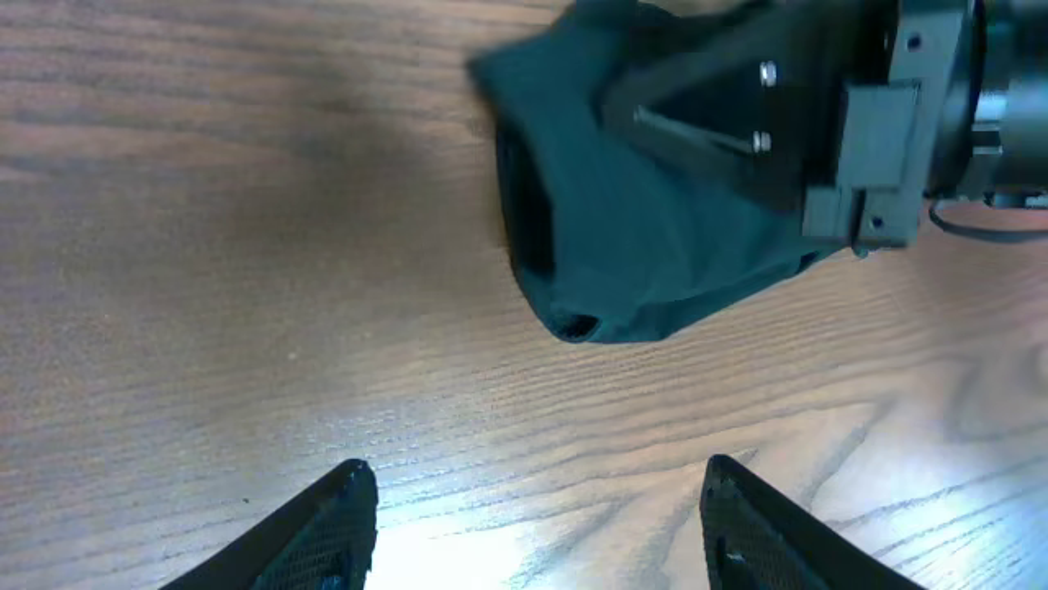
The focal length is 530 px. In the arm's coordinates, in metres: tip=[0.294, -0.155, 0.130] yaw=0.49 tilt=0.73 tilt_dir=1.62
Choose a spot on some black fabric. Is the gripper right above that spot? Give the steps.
Black fabric: at (642, 246)
Going straight down, the gripper lands at: (405, 433)
Gap right in the image ≈ 0.100 m
Gap up in the image ≈ 0.085 m
Image right, in the arm's axes = (cos(yaw), sin(yaw)) = (cos(0.49), sin(0.49)) = (0.882, 0.471)
Image up, in the arm's axes = (-sin(yaw), cos(yaw)) = (-0.471, 0.882)
Move = gap right × image right + gap up × image up = 0.100 × (0.882, 0.471) + 0.085 × (-0.471, 0.882) = (0.048, 0.122) m
Target = tip + move = (0.294, -0.155) + (0.048, 0.122) = (0.342, -0.033) m
Distance to move = √(0.048² + 0.122²) = 0.131 m
Lined up (within 0.02 m)? 0.131 ≥ 0.02, so no
